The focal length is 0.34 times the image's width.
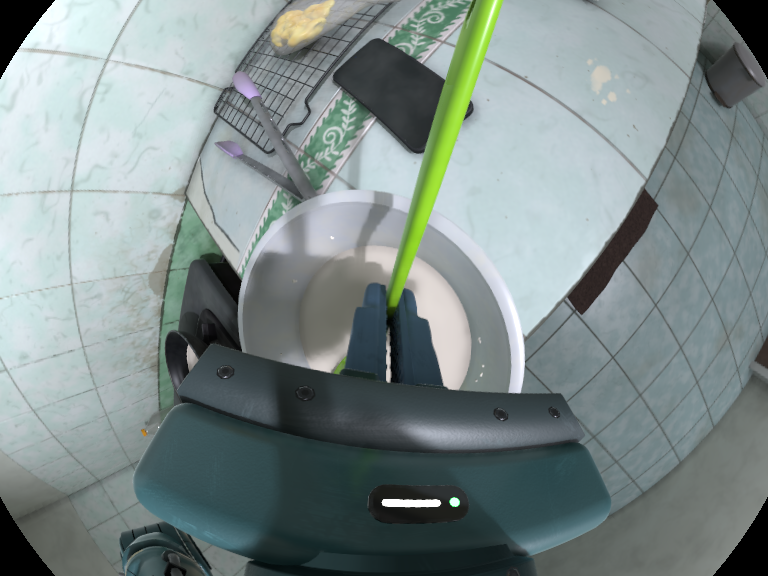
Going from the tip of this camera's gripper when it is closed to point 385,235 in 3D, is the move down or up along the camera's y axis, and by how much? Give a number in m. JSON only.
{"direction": "up", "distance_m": 0.046}

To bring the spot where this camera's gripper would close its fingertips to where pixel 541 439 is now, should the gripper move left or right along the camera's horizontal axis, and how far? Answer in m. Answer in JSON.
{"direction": "right", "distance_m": 0.039}

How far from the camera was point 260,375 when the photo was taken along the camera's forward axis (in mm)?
56

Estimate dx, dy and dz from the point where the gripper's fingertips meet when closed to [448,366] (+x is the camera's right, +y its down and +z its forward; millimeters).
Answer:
(50, 56, 49)

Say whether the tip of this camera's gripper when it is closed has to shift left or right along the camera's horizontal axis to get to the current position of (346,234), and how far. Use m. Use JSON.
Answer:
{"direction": "left", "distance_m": 0.031}

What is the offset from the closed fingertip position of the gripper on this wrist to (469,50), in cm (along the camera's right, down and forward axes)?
(2.2, -7.4, -10.3)

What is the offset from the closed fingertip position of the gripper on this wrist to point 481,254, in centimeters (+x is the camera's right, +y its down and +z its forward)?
(5.0, -2.5, -1.9)

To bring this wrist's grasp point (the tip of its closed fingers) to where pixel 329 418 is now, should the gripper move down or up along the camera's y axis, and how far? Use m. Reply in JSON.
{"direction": "down", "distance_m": 0.021}

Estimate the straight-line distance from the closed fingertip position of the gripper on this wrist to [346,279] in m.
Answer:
0.08

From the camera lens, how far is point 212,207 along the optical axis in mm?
357

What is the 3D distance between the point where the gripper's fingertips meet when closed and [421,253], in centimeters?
5.4

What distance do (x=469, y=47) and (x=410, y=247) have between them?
0.08 m

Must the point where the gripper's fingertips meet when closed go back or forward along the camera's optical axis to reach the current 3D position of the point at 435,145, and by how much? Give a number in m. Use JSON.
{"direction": "back", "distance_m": 0.078}

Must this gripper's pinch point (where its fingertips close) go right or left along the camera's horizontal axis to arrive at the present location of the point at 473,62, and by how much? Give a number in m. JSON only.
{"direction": "right", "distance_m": 0.023}

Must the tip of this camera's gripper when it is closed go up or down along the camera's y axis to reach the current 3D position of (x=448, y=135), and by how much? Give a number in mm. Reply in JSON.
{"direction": "up", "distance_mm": 54}

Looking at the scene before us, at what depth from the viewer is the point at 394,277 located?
11.9cm

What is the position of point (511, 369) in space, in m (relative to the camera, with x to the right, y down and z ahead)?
(0.073, 0.047, 0.135)

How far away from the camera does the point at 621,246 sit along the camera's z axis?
0.72m
